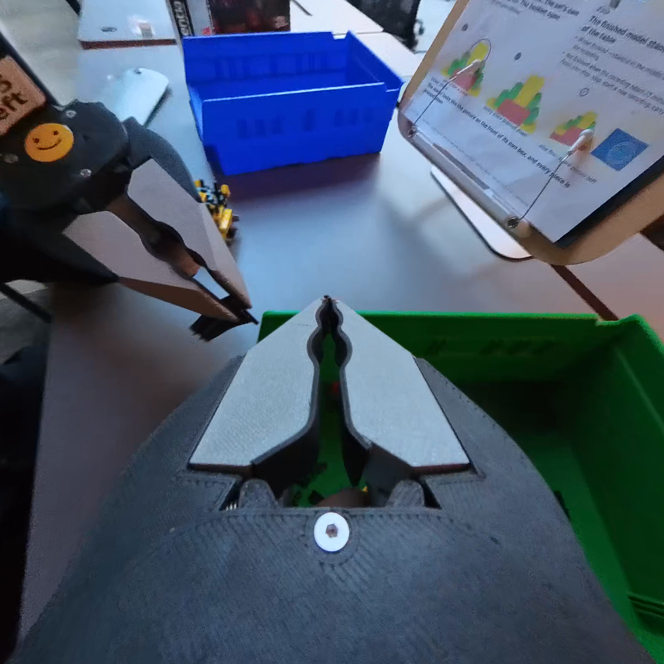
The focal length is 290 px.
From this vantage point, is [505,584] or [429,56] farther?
[429,56]

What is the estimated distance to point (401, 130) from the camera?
1.394 feet

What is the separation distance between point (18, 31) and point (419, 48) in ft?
12.254

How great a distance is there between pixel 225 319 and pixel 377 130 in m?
0.454

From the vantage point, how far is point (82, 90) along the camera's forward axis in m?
0.548

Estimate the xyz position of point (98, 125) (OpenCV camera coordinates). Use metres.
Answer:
(-0.133, -0.117, 0.166)

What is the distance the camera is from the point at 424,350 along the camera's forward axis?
24.4cm

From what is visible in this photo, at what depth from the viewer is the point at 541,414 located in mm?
284

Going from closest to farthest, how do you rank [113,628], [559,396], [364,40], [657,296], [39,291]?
[113,628]
[559,396]
[657,296]
[364,40]
[39,291]

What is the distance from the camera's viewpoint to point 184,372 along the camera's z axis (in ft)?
0.935

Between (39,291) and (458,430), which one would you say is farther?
(39,291)

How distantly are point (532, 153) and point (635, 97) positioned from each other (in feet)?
0.251

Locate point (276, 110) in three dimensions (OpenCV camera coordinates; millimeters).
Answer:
(-74, -293, 385)

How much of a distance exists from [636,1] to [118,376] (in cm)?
56.3

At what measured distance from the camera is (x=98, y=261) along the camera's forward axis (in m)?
0.153

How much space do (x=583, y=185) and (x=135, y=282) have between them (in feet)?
1.253

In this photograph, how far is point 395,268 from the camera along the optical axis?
0.370 meters

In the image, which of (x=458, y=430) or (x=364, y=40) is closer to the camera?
(x=458, y=430)

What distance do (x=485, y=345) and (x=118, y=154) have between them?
0.921ft

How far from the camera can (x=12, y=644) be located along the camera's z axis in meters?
0.286

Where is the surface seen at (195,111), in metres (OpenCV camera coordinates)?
(-0.207, -0.334, 0.440)

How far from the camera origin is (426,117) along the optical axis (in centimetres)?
38.7

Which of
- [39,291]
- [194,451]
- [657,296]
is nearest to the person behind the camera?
[194,451]
